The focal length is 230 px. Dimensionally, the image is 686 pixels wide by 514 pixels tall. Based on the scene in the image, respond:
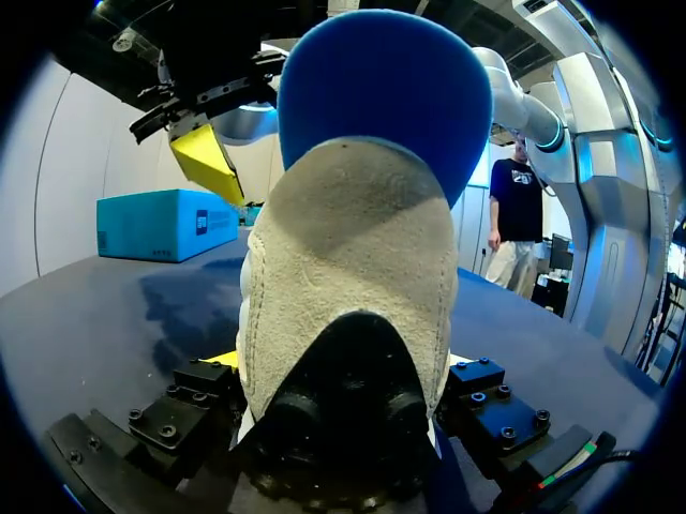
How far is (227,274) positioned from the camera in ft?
1.076

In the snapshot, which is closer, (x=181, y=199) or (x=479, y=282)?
(x=181, y=199)

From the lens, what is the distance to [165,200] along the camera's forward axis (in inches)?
12.48

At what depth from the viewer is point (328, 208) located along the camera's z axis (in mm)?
57

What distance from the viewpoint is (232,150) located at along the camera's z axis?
2327 millimetres

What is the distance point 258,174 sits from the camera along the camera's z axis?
236.7cm

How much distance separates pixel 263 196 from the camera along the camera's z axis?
2.414 meters

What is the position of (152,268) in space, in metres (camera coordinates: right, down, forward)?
(-0.338, 0.011, 0.303)

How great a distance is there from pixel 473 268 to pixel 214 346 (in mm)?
2554

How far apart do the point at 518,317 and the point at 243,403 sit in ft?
1.076

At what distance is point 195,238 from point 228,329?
0.332 metres

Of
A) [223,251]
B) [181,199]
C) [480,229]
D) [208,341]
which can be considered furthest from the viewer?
[480,229]

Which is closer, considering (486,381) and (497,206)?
(486,381)

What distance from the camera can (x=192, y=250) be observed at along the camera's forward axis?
401 mm

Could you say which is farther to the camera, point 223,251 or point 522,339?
point 223,251

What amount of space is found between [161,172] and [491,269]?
10.148ft

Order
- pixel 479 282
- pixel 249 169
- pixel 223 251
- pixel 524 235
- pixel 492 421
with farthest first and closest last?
pixel 249 169, pixel 524 235, pixel 223 251, pixel 479 282, pixel 492 421

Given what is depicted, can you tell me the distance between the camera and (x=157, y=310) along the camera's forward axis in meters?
0.179

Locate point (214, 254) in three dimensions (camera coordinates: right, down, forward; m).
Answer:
(-0.284, -0.017, 0.456)

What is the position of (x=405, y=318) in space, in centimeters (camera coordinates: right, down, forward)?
(1.7, 1.5, 5.5)

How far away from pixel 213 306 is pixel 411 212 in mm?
231

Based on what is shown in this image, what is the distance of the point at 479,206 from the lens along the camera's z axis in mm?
2065
